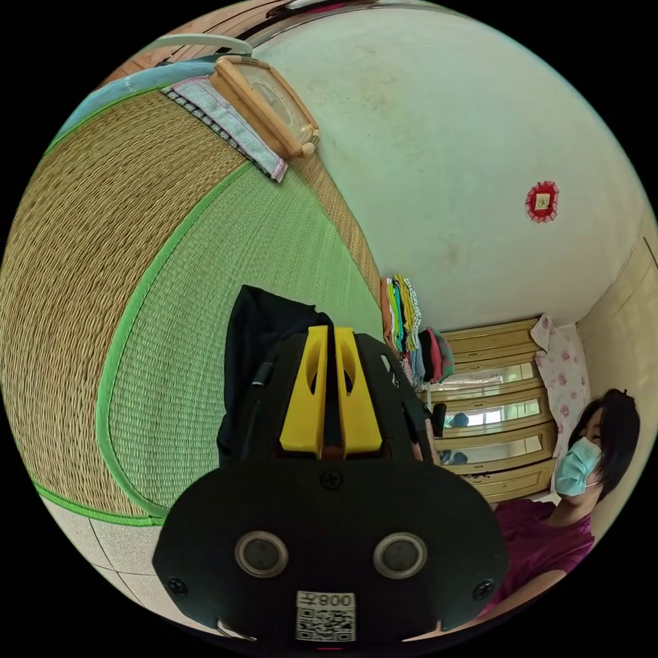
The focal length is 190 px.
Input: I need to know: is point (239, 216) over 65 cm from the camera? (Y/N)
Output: N.
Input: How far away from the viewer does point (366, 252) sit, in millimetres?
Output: The camera is 1033 mm from point (366, 252).
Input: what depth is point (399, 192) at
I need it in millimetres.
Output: Depth: 765 mm.
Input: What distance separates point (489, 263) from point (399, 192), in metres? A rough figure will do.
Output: 0.89 m or so.
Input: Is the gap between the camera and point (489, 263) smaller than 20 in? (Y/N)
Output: N.
